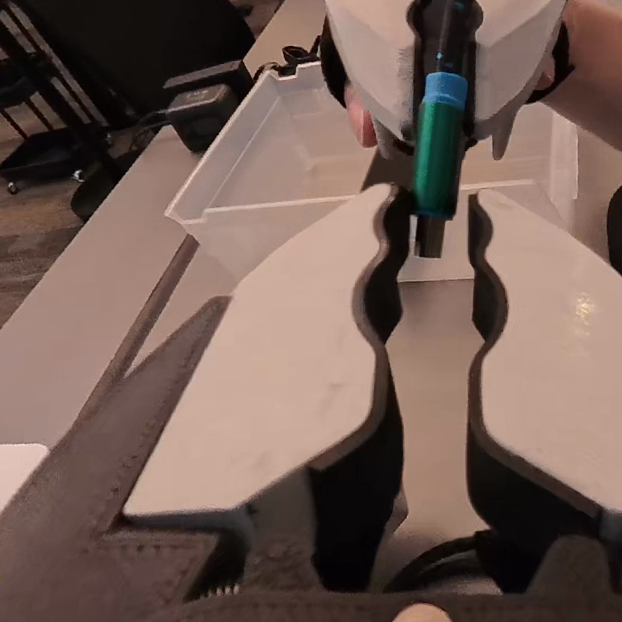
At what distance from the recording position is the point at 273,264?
0.105m

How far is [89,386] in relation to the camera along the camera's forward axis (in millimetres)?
536

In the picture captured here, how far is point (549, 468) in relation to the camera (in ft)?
0.218

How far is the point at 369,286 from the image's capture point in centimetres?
9.7

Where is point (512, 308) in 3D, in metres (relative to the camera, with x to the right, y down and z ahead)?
(0.032, -0.001, 0.087)

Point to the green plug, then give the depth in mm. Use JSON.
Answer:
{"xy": [435, 155], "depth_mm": 122}

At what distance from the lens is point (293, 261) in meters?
0.105

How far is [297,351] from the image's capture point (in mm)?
88

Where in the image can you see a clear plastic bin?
(272, 177)

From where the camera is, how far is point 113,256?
657mm

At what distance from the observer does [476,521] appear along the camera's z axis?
1.071 ft
